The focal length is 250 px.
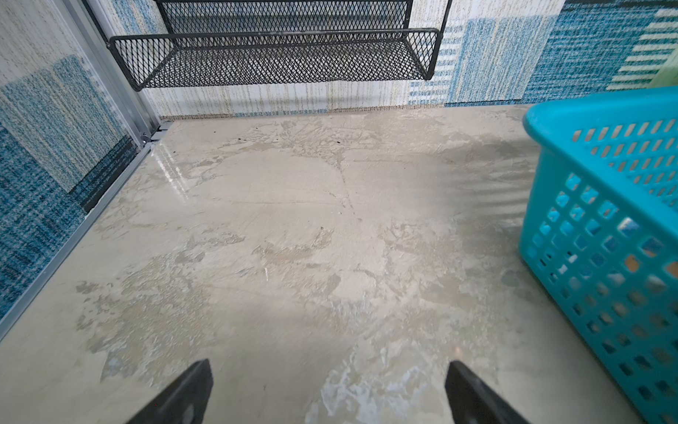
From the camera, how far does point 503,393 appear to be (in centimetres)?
15.4

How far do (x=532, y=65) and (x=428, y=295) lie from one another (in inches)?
16.58

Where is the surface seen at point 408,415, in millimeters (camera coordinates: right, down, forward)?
(39, 109, 146)

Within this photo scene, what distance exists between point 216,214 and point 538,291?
0.288 metres

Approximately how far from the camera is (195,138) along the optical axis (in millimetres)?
343

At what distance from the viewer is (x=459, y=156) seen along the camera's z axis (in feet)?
1.015

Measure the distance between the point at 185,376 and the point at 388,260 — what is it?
0.531 ft

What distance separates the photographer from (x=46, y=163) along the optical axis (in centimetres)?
26.6

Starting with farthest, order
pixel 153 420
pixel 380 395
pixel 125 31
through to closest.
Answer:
pixel 125 31 > pixel 380 395 > pixel 153 420

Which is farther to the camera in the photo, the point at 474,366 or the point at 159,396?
the point at 474,366

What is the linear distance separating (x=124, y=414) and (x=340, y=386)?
0.130 m

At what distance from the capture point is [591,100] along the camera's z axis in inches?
6.73

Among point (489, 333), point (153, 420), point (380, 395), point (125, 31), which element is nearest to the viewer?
point (153, 420)

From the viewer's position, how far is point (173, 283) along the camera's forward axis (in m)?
0.198

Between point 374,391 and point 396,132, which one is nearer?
point 374,391

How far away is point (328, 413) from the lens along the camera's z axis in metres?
0.146

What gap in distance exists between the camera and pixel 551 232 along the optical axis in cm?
17.3

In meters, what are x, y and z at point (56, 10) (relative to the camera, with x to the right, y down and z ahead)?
(-0.339, -0.227, 0.275)

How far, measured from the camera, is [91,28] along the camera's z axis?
0.983 ft

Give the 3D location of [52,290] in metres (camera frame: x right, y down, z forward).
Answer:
(-0.235, 0.060, 0.193)

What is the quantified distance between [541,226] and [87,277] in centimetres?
35.9

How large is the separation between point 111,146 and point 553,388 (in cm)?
54.6

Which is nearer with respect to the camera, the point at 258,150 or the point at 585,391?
the point at 585,391
